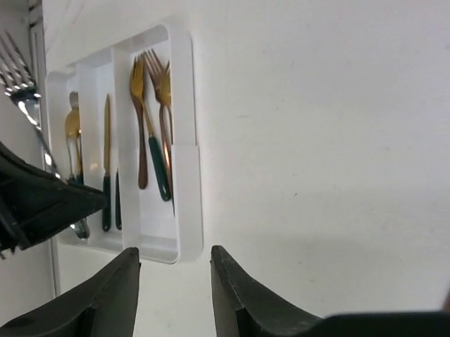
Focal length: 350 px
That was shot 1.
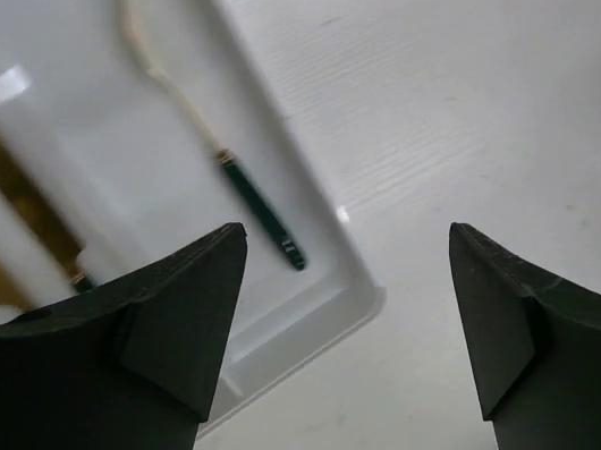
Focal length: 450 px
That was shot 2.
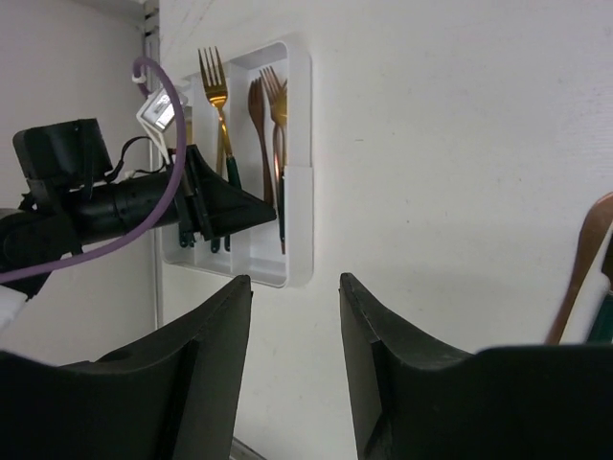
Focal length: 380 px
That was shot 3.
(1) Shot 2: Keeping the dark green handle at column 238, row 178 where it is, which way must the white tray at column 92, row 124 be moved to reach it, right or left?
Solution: right
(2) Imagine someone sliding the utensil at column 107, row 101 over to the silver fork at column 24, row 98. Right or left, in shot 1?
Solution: left
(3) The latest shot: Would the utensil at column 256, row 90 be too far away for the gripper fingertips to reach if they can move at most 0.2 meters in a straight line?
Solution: yes
